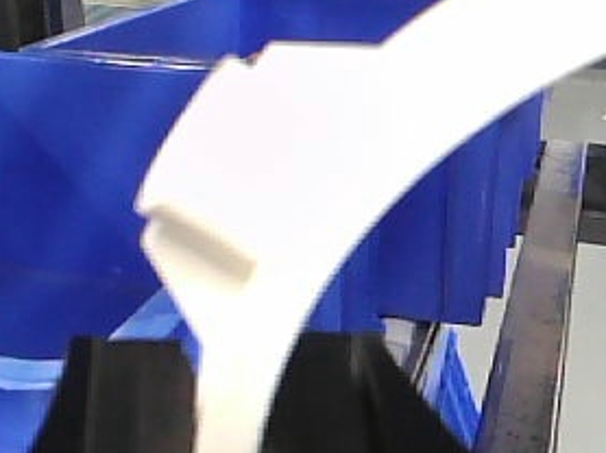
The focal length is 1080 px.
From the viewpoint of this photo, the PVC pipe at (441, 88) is 3.8 inches away.
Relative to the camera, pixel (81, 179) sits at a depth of 28.5 inches.
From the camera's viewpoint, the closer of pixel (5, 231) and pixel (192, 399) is pixel (192, 399).
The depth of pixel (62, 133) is 28.3 inches.
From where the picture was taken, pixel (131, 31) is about 35.0 inches away.
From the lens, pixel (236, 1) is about 43.3 inches away.
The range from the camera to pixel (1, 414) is 11.6 inches.
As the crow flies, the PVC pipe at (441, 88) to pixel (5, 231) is 27.2 inches.
